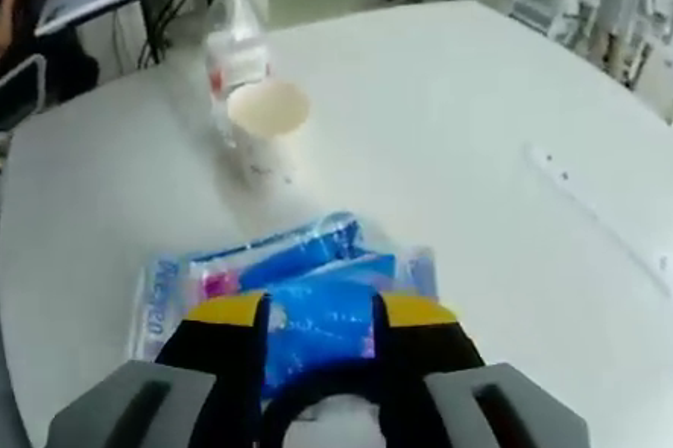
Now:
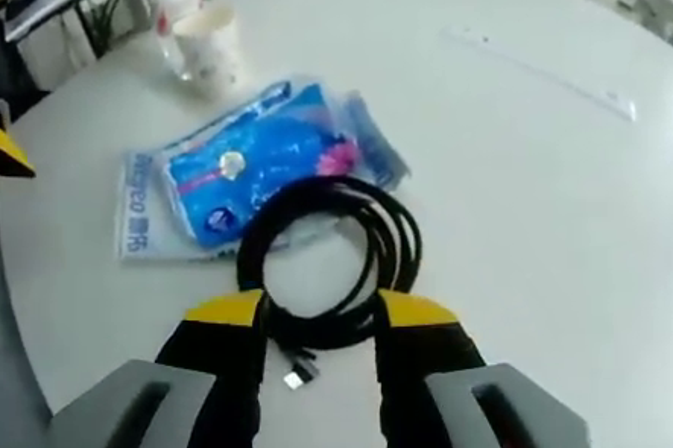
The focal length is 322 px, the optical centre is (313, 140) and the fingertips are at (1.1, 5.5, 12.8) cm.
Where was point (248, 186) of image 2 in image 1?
[284, 343]
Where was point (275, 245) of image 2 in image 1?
[300, 414]
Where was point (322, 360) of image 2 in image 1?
out of view
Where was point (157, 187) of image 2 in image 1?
[179, 308]
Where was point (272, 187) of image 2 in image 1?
[309, 353]
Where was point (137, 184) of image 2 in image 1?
[157, 302]
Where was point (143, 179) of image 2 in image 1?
[164, 297]
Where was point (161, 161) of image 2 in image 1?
[188, 275]
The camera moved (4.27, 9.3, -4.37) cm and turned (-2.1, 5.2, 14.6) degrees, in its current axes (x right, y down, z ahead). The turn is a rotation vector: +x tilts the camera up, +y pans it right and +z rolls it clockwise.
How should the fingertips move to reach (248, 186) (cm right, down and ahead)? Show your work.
Match in image 1: (284, 343)
Lens distortion: too large to triangulate
Depth by eye ≈ 21.7 cm
Right of the camera = (x − centre x) × depth ÷ focal length = (248 − 313) × 21.7 ÷ 322 = -4.4 cm
Down from the camera = (y − centre y) × depth ÷ focal length = (186 − 140) × 21.7 ÷ 322 = 3.1 cm
Offset = (right, down, depth) − fingertips = (-4.4, 3.1, 21.7) − (1.1, 5.5, 12.8) = (-5.5, -2.4, 8.9) cm
Between the fingers? no
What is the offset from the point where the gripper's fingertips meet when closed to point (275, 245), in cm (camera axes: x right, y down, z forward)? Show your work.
Match in image 1: (300, 414)
Lens distortion: too large to triangulate
Depth by eye ≈ 19.4 cm
Right of the camera ≈ -2.4 cm
Down from the camera ≈ 6.6 cm
Offset = (right, down, depth) − fingertips = (-2.4, 6.6, 19.4) − (1.1, 5.5, 12.8) = (-3.5, 1.1, 6.6) cm
Between the fingers? no
